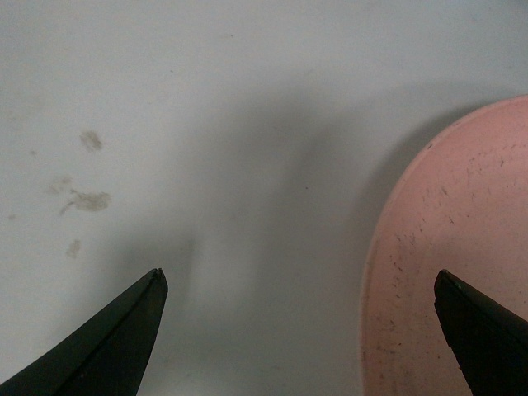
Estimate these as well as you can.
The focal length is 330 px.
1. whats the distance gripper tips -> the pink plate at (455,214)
Distance from the fingertips to the pink plate: 92 millimetres.
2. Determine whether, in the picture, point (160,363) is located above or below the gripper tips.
In the picture, point (160,363) is below the gripper tips.
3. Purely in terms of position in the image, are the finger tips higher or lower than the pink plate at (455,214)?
The finger tips are lower in the image.
